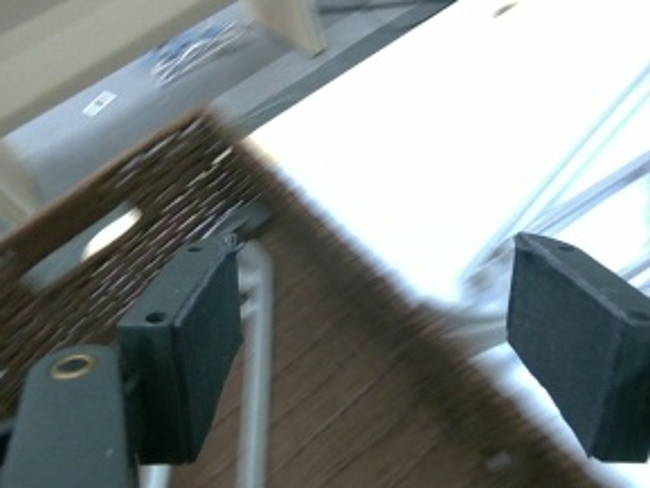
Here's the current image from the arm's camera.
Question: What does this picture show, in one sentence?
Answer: A blurry, tilted view past two dark gripper fingers shows a brown woven basket beside a bright white surface.

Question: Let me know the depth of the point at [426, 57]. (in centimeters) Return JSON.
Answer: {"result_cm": 55.1}

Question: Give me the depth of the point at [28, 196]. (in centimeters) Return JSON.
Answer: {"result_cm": 171.1}

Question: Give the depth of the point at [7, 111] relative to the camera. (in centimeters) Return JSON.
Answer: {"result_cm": 140.5}

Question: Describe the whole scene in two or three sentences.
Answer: Two dark gripper jaws frame the lower part of a tilted, blurred view, with a brown woven container between and behind them. A pale rod-like object is in the container, and a very bright white surface lies to the right. Behind are a grey surface with a small white tag and some beige, board-like pieces.

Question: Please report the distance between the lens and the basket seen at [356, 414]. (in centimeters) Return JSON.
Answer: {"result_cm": 30.2}

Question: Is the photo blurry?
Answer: Yes, it is blurry.

